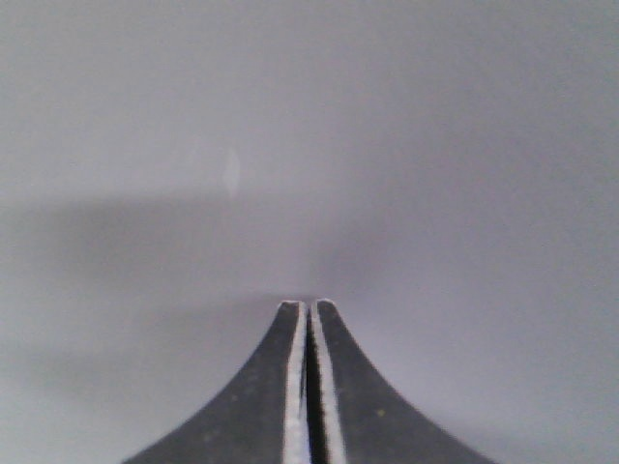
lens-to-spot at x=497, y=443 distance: 14 cm
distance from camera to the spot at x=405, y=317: 14 cm
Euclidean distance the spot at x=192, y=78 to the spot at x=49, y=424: 13 cm
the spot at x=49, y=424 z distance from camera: 17 cm
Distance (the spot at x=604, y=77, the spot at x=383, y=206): 6 cm
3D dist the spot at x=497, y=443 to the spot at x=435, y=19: 12 cm
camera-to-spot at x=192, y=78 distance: 14 cm
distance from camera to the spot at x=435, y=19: 12 cm
